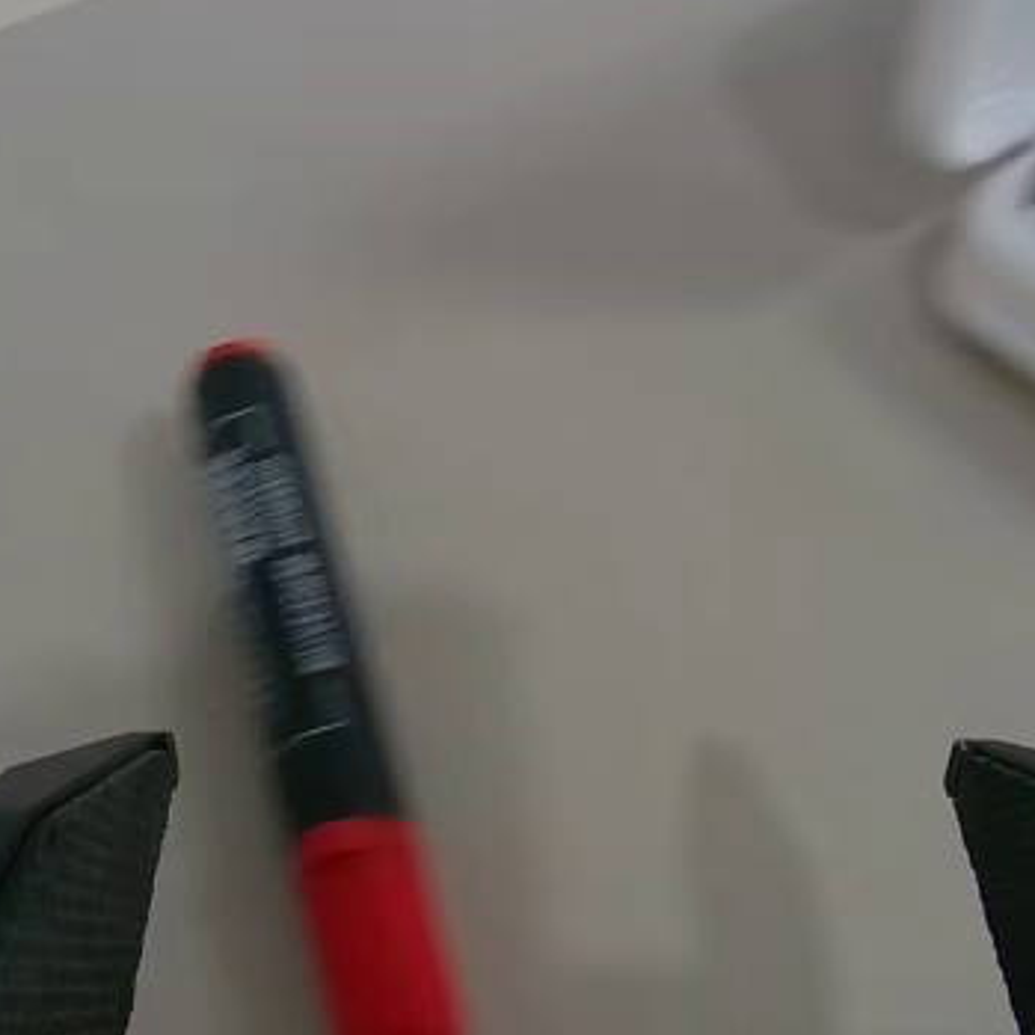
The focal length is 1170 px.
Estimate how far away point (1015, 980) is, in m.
0.094
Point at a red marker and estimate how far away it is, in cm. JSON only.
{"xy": [321, 713], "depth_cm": 15.8}
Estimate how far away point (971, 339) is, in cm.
20.8
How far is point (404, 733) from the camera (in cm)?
17.3
